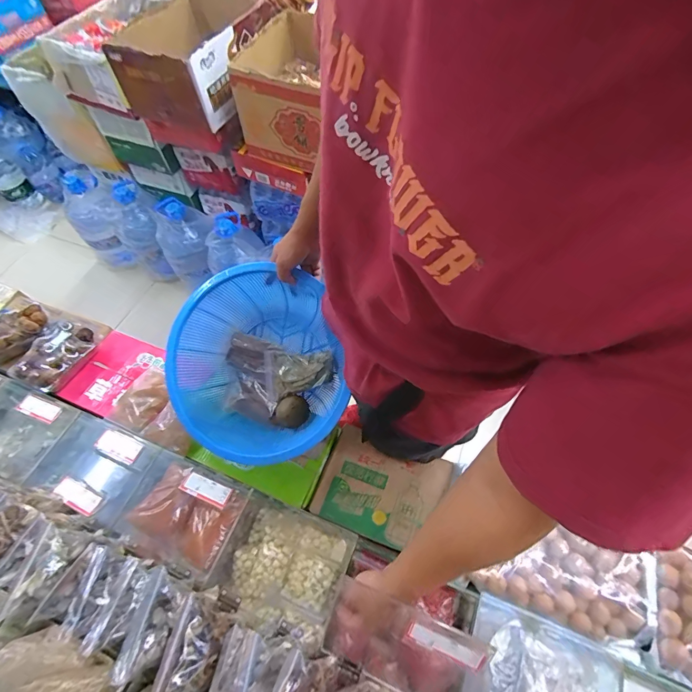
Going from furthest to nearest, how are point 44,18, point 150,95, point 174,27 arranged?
point 44,18 → point 174,27 → point 150,95

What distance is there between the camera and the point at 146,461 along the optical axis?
69.9 centimetres

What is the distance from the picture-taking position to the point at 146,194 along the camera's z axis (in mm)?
1518

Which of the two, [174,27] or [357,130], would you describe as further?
[174,27]

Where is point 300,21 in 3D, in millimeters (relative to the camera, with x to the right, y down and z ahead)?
(-135, -964, 1126)

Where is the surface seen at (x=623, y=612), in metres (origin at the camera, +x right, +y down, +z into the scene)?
(0.421, 0.404, 0.574)

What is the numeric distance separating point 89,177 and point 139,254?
34.1 centimetres

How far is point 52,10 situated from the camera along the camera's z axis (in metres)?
1.711

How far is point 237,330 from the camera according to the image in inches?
30.13

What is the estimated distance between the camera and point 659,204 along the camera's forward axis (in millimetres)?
144

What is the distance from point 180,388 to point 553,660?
74.4cm

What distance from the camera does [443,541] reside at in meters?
0.398

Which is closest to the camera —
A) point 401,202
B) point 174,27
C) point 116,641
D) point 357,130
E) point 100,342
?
point 401,202

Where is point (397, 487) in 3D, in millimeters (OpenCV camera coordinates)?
(99, 270, 723)

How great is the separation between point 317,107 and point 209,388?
2.455 feet

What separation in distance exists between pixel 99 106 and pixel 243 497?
129.0 cm

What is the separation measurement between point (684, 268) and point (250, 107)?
113.6 cm

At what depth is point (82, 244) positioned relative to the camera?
193.6cm

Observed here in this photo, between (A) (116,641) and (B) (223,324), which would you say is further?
(B) (223,324)

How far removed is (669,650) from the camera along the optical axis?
1.801 ft

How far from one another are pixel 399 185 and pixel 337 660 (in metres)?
0.626

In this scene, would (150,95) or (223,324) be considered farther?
(150,95)

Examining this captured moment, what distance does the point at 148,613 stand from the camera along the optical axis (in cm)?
48.1
